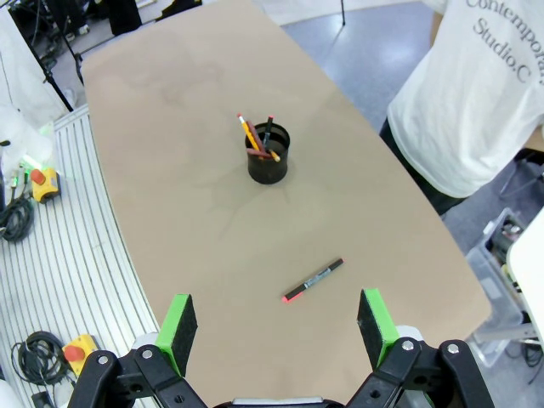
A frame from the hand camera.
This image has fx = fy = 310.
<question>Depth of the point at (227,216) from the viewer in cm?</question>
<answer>roughly 60.1 centimeters</answer>
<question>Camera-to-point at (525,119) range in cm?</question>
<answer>roughly 44.1 centimeters</answer>
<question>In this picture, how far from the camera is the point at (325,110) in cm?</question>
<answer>roughly 69.7 centimeters</answer>
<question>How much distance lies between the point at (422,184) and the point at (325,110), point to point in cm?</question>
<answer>roughly 36.6 centimeters</answer>
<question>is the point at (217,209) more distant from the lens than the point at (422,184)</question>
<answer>no</answer>
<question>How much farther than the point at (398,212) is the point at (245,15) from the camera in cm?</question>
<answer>roughly 24.3 centimeters</answer>
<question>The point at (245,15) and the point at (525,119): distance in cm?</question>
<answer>roughly 83.8 centimeters</answer>
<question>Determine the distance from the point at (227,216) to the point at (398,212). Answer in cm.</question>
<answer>roughly 34.8 centimeters</answer>
